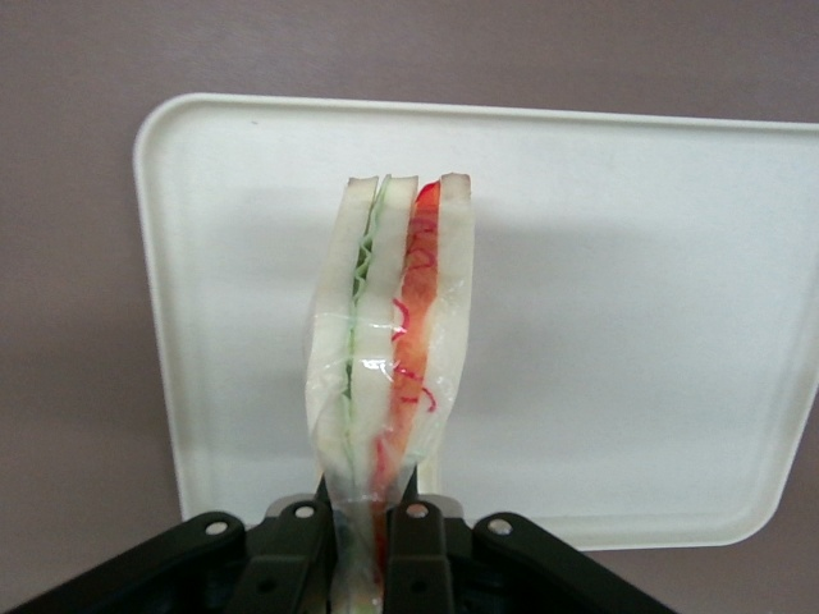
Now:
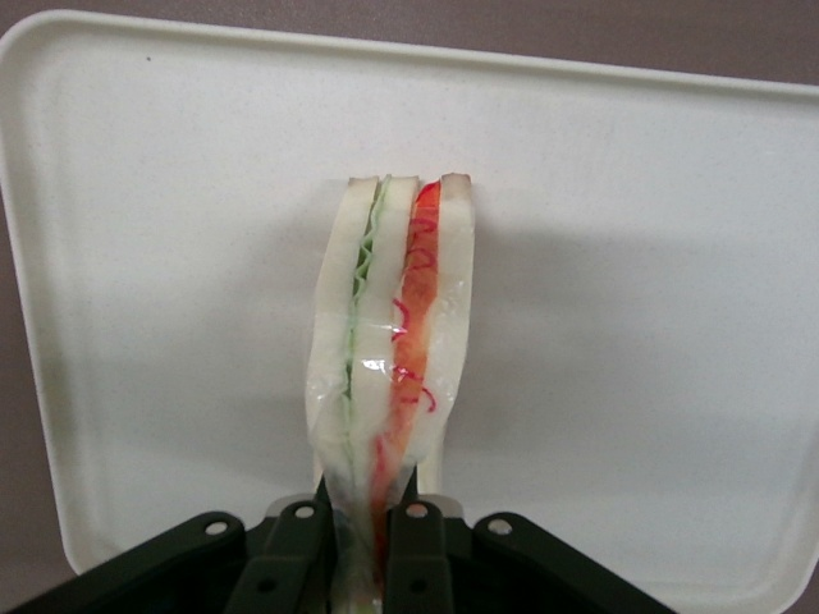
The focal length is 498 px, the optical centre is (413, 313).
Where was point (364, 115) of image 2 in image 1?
[422, 157]
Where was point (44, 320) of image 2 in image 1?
[169, 332]
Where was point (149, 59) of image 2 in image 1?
[255, 123]
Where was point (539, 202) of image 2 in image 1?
[558, 217]
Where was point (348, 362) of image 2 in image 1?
moved
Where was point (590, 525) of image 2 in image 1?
[606, 471]
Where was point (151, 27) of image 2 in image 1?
[258, 100]
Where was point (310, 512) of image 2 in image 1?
on the gripper
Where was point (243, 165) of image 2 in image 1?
[328, 200]
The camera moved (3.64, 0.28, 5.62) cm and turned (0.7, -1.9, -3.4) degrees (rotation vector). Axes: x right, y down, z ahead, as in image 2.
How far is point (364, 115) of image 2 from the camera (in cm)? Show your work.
Same point in image 1: (422, 157)
Lens distortion: small
With the camera's turn undone = (422, 157) rotated by (-0.7, 1.9, 3.4) degrees = (448, 165)
Disparity in x = 448 - 364 = 84 px
Pixels from centre = 448 - 413 = 35 px
Depth = (focal length * move right - pixels from centre * move ahead) / disparity = (498 * 3.64 - 35 * 5.62) / 84 = (1812.72 - 196.7) / 84 = 1616.02 / 84 = 19.2 cm
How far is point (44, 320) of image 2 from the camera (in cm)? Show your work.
Same point in image 1: (169, 332)
Lens distortion: small
With the camera's turn undone = (169, 332) rotated by (-0.7, 1.9, 3.4) degrees = (188, 324)
Disparity in x = 188 - 44 = 144 px
Pixels from centre = 188 - 413 = -225 px
Depth = (focal length * move right - pixels from centre * move ahead) / disparity = (498 * 3.64 - (-225) * 5.62) / 144 = (1812.72 - (-1264.5)) / 144 = 3077.22 / 144 = 21.4 cm
